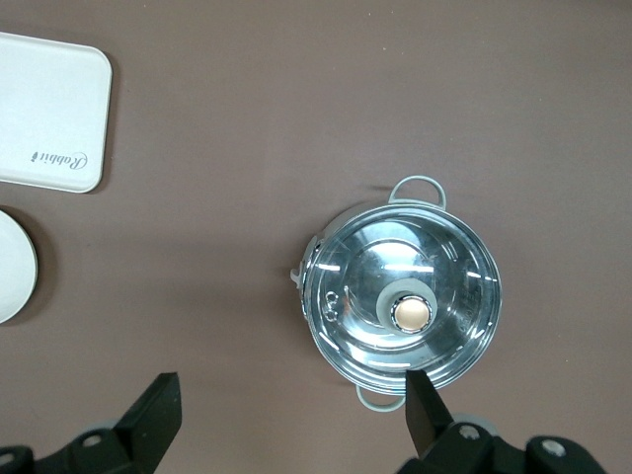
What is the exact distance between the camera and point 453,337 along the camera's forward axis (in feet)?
1.675

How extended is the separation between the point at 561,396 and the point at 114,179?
2.612 feet

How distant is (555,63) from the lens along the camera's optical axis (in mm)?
570

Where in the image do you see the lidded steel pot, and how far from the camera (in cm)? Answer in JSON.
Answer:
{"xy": [400, 295], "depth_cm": 42.6}

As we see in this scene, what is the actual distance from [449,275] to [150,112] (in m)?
0.511

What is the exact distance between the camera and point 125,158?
1.947ft

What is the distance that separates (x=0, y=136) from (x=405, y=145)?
62.8 centimetres

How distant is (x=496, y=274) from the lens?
47.0 centimetres

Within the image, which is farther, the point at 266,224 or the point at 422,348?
the point at 266,224

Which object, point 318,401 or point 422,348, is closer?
point 422,348

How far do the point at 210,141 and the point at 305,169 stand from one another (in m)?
0.153

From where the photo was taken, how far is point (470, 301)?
50.8 centimetres

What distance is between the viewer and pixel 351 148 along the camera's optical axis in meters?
0.586

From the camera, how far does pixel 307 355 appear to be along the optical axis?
616 mm

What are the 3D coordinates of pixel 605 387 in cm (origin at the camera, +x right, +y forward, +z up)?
(46.4, 61.1, -24.1)

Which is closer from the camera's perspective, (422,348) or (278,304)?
(422,348)

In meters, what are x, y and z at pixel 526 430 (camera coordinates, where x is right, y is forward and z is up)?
(0.341, 0.619, -0.314)

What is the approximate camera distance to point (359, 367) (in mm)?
494
